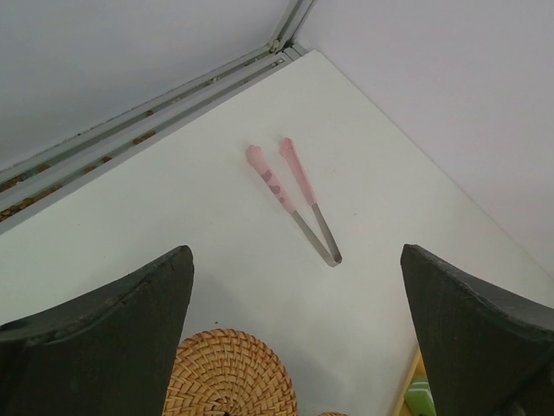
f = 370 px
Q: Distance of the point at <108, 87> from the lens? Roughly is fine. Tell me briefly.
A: From where the picture was taken, the point at <108, 87> is about 43cm away.
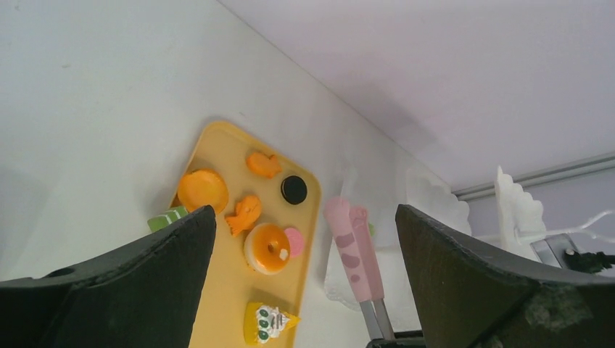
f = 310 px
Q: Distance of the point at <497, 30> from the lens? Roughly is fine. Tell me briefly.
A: From where the picture was taken, the point at <497, 30> is about 48cm away.
